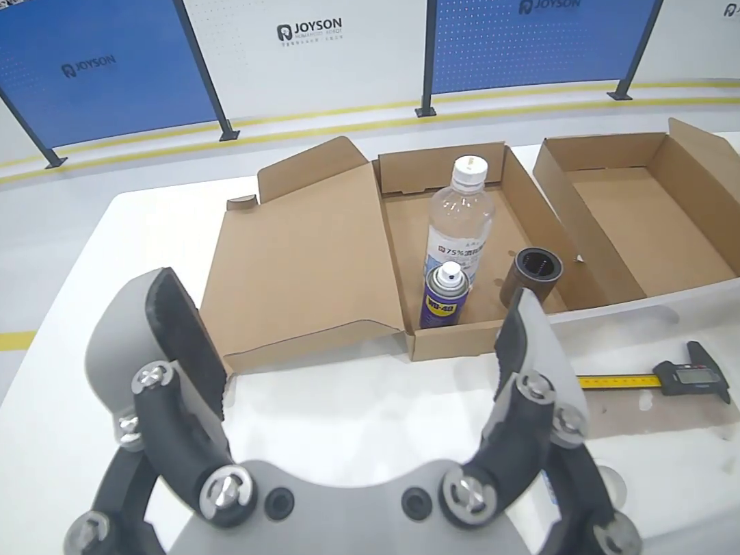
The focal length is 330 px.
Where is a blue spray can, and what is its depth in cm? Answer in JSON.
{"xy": [446, 284], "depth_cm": 31.6}
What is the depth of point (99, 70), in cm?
209.7
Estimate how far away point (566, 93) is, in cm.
238.0
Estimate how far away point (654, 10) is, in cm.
190.8
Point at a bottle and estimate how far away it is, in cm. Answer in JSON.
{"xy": [461, 209], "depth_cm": 31.7}
